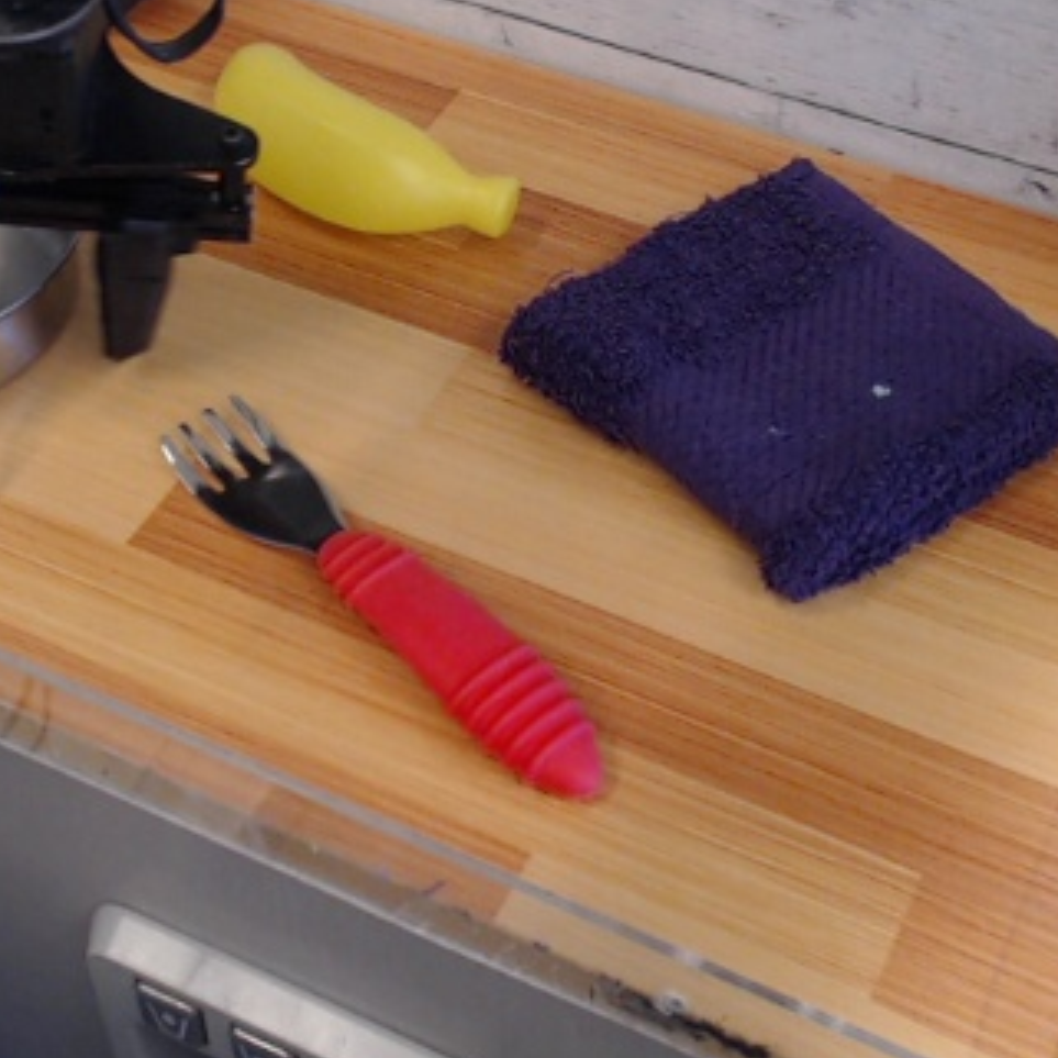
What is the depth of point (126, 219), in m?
0.448
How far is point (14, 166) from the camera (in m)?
0.433
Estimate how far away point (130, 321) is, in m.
0.473
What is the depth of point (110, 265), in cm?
45.6
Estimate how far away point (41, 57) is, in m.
0.410
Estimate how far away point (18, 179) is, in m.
0.435
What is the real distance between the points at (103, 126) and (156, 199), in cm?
2.0
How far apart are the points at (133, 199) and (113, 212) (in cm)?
0.6
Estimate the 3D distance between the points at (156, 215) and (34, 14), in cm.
6.5
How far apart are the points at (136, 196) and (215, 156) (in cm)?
2.2
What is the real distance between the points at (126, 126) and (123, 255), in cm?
2.9
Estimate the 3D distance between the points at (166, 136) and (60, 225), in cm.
3.6
